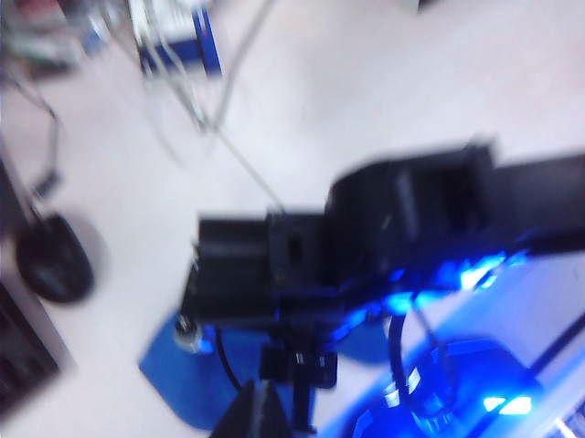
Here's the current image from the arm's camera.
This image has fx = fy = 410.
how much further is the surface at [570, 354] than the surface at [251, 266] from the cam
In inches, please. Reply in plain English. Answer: Roughly 8.9 in.
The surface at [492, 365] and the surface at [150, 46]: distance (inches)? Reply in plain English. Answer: About 21.2 in, straight-line.
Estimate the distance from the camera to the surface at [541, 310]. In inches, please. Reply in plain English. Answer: Looks like 17.3 in.
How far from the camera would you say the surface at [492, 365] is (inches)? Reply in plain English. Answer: About 16.4 in.
